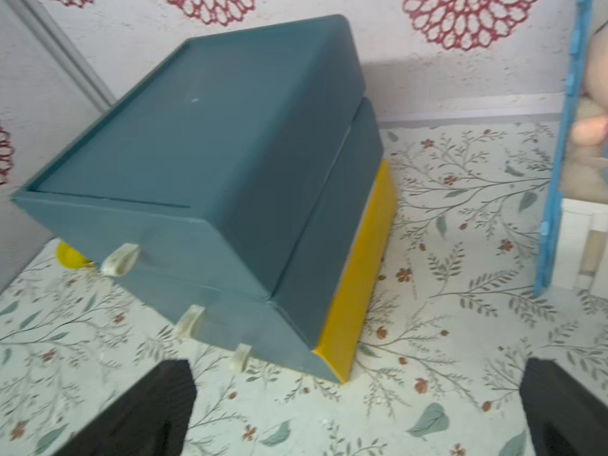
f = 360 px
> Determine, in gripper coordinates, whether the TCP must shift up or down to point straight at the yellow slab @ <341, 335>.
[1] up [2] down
2
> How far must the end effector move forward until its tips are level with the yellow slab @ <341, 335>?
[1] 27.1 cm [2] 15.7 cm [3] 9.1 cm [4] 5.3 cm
2
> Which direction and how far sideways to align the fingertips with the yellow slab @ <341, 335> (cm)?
left 1.5 cm
